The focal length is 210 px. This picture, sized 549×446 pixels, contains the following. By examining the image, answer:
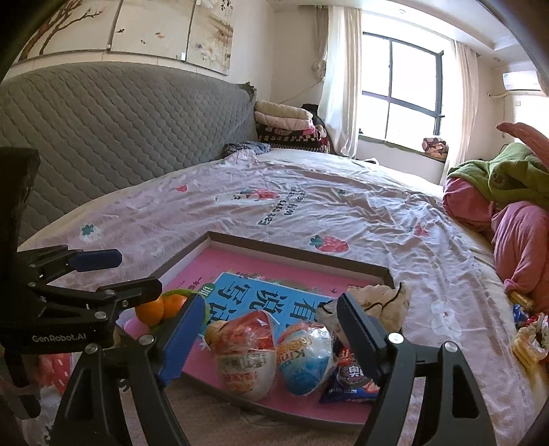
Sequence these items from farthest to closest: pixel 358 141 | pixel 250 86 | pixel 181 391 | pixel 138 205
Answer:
1. pixel 358 141
2. pixel 250 86
3. pixel 138 205
4. pixel 181 391

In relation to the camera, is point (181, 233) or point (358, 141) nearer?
point (181, 233)

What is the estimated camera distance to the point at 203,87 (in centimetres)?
97.3

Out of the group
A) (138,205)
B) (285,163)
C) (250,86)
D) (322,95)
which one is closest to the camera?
(138,205)

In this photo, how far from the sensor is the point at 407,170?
225.5 cm

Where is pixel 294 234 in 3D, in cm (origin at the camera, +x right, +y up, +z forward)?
(4.3, 1.1, 41.7)

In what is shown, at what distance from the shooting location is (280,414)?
11.7 centimetres

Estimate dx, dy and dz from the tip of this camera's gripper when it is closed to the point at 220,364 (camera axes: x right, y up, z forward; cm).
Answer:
(-4.0, -5.8, 0.7)

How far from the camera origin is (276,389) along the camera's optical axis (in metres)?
0.15

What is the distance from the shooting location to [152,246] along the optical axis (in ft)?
1.11

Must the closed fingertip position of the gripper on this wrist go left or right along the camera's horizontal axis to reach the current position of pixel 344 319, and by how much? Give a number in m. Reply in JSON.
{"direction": "right", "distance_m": 0.037}

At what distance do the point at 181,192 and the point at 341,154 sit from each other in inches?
85.51

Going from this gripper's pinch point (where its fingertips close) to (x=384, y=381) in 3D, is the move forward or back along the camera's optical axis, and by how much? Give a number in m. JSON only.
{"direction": "back", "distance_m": 0.074}

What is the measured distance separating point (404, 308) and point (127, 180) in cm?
89.9

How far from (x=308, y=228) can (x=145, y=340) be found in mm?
399

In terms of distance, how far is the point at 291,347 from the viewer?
150 mm

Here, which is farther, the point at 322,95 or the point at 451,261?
the point at 322,95

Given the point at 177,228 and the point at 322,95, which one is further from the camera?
the point at 322,95

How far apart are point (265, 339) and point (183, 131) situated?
107.8 centimetres

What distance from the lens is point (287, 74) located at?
2112mm

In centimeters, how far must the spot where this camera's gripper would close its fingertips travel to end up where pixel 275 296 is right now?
14.2

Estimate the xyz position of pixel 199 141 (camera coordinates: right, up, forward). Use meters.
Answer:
(-0.408, 0.550, 1.027)

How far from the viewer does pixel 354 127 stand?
6.992 ft

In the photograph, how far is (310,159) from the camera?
1269 mm

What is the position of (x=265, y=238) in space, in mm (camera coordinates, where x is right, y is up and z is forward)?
(-14, 4, 406)

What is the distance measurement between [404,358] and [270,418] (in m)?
0.14

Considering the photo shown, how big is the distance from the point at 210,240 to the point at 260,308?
0.560 feet
